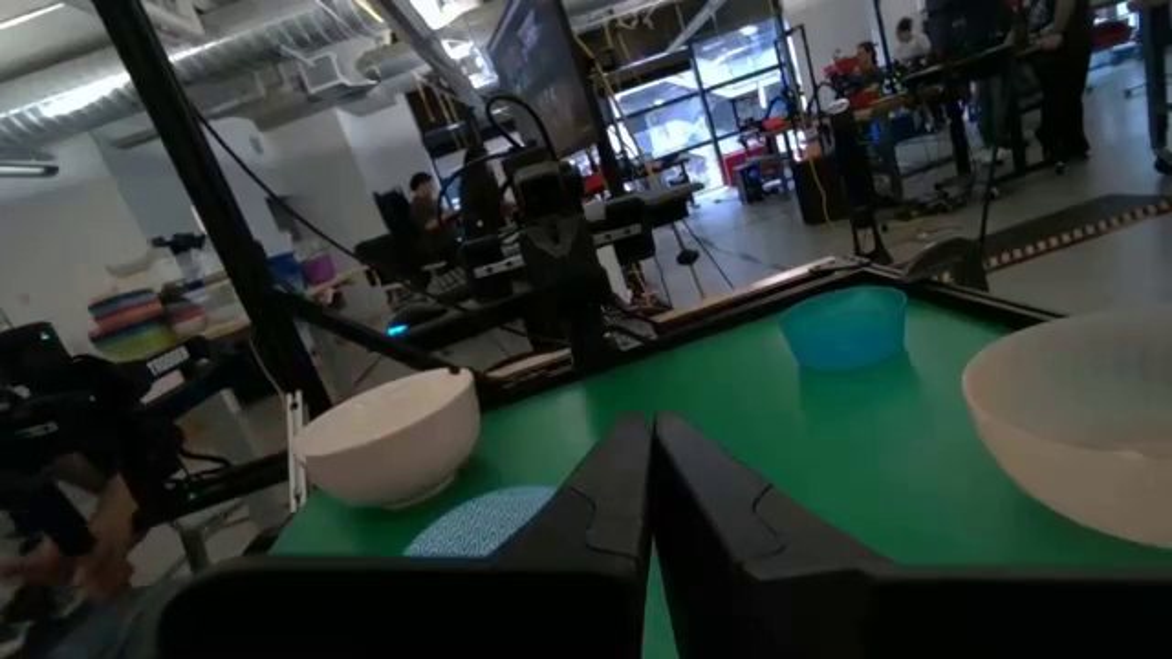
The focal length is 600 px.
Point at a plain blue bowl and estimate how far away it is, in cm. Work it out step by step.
Location: (845, 326)
Endpoints: (788, 342), (904, 316)
Apparent size = √((904 - 788)² + (342 - 316)²) = 119 px
Real size ≈ 10.4 cm
Depth = focal length · real size / apparent size = 600 · 10.4 / 119 = 52.4 cm
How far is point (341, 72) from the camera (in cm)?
450.7
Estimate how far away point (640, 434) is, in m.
0.09
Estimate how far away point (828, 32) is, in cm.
449.0
